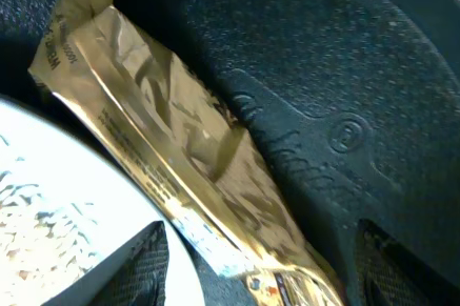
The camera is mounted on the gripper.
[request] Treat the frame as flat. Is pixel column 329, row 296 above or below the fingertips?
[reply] below
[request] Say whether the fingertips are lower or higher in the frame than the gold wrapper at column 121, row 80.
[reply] lower
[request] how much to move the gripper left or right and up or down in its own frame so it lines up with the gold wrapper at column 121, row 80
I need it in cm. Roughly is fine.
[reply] left by 4 cm; up by 4 cm
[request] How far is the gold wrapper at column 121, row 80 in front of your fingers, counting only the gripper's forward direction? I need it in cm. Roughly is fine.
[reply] roughly 2 cm
